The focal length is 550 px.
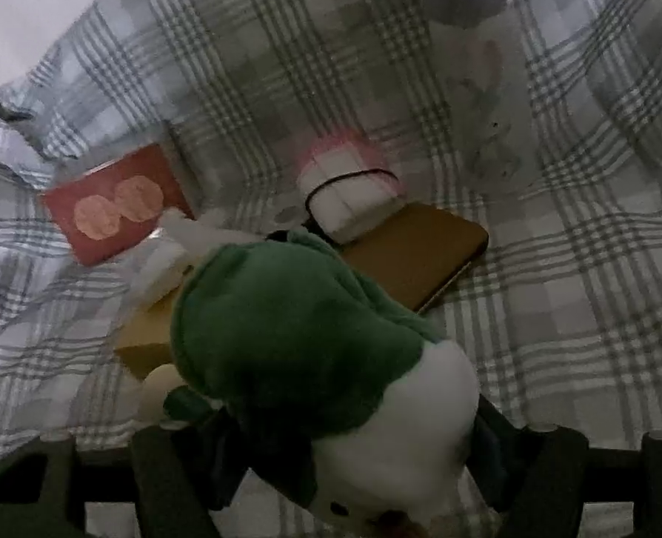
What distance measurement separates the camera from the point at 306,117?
0.528 m

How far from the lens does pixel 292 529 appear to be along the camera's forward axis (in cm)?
27.4

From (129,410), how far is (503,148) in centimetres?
33.9

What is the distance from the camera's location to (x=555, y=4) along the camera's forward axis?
0.416m

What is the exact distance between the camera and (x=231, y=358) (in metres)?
0.104

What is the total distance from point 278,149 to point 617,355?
388mm

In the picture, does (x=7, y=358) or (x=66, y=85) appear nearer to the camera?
(x=7, y=358)

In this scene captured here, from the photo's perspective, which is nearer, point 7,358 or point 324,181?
point 324,181

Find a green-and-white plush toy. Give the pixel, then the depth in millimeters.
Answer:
[319, 373], 103 millimeters

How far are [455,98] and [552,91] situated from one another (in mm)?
110

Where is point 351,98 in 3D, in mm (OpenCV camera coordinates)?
(18, -160, 507)

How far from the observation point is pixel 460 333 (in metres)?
0.332

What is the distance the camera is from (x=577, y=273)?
13.07 inches

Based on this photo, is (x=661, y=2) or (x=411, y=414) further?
(x=661, y=2)

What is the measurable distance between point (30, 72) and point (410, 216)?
49.2cm

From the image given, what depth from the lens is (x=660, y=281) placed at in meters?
0.286

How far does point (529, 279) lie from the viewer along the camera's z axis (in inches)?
13.56

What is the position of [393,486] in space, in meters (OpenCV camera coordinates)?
(0.012, 0.043, 0.104)
